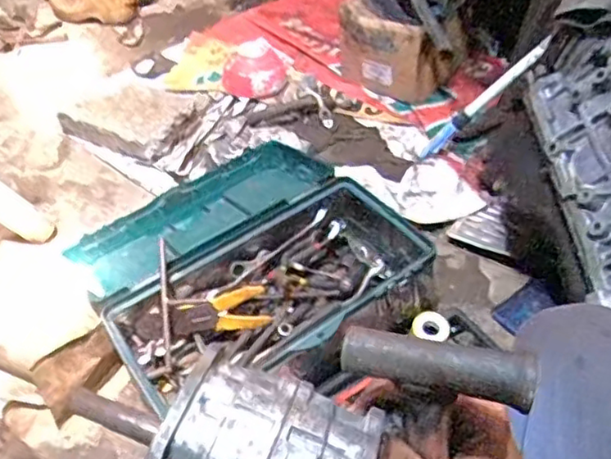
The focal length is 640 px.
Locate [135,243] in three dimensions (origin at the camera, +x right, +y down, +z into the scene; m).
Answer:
(-0.292, 0.025, 1.097)

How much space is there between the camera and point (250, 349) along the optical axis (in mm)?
935

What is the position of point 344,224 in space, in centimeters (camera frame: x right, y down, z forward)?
(6.4, -0.9, 105.6)

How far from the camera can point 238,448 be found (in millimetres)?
283

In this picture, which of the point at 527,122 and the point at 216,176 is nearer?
the point at 527,122

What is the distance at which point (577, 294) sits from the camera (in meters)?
0.796

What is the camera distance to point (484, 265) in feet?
3.564

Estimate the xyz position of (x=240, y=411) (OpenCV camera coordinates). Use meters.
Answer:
(-0.030, 0.084, 0.295)

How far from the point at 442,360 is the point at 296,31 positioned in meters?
1.412

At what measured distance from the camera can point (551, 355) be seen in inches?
19.20

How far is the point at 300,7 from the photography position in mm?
1624

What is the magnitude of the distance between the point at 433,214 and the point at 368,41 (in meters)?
0.403

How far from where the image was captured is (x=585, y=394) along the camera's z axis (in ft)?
1.537

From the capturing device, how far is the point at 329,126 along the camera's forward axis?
1.316 m

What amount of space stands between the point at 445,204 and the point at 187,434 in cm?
94.1

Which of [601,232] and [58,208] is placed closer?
[601,232]

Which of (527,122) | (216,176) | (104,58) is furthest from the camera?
(104,58)

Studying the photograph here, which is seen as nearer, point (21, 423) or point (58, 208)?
point (21, 423)

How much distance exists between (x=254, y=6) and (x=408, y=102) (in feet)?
1.889

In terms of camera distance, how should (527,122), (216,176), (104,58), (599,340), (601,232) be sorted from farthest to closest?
(104,58), (216,176), (527,122), (601,232), (599,340)

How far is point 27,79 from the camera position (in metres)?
1.531

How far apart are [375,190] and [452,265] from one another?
0.221m

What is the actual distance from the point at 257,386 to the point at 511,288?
2.709 feet
